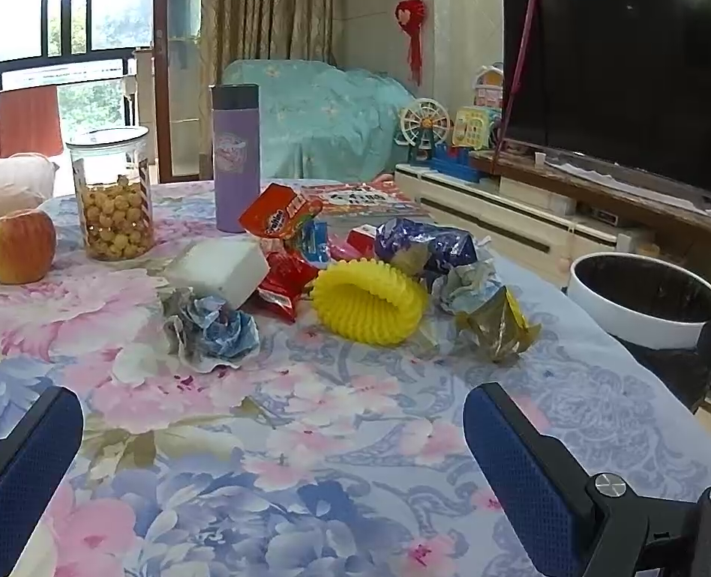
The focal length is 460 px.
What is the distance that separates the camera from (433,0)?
191.9cm

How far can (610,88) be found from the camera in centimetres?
134.1

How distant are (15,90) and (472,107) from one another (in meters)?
3.261

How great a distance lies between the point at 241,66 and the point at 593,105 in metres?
1.824

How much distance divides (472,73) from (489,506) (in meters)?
2.145

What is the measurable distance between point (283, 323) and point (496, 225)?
55.78 inches

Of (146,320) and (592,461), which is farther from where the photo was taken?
(146,320)

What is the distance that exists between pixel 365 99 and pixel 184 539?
2155mm

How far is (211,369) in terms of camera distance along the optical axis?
326mm

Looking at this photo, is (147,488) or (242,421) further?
(242,421)

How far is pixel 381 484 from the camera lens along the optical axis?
242 mm

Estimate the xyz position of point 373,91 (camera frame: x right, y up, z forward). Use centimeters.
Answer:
(10.9, 93.8, 210.4)

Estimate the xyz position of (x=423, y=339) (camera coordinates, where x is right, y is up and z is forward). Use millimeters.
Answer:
(57, -42, 384)

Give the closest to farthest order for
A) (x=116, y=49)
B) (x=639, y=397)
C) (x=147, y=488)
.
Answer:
(x=147, y=488) → (x=639, y=397) → (x=116, y=49)

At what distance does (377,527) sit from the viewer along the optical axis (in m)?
0.214

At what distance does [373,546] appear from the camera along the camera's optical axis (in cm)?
20.3

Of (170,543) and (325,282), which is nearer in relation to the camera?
(170,543)

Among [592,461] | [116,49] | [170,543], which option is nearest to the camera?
[170,543]

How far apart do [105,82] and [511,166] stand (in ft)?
10.390

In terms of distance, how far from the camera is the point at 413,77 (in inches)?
86.18

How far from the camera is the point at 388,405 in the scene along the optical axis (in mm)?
306

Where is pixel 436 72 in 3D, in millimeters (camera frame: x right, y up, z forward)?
(430, 1033, 2075)

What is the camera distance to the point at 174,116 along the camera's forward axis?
247.4 cm
